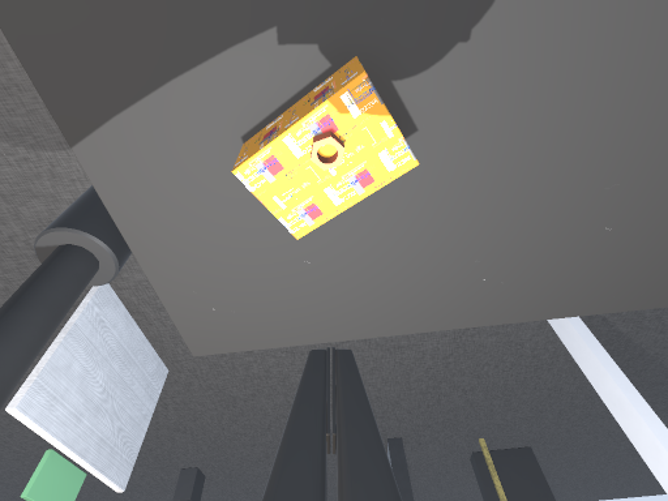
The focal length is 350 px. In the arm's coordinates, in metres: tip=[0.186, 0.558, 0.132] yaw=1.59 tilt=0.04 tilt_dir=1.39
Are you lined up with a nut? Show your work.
Nut: pixel (330, 159)
Going straight down, the gripper lands at: (320, 150)
Gap right in the image ≈ 0.008 m
Gap up in the image ≈ -0.006 m
Image right, in the arm's axes = (cos(yaw), sin(yaw)) = (cos(1.59), sin(1.59)) = (-0.019, 1.000)
Image up, in the arm's axes = (-sin(yaw), cos(yaw)) = (-1.000, -0.019)
Move = gap right · image right + gap up · image up = 0.008 · (-0.019, 1.000) + (-0.006) · (-1.000, -0.019) = (0.006, 0.008) m
Target = tip + move = (0.186, 0.558) + (0.006, 0.008) = (0.192, 0.566) m
Length of the move = √(0.006² + 0.008²) = 0.010 m
Lined up (within 0.02 m)? 0.010 < 0.02, so yes
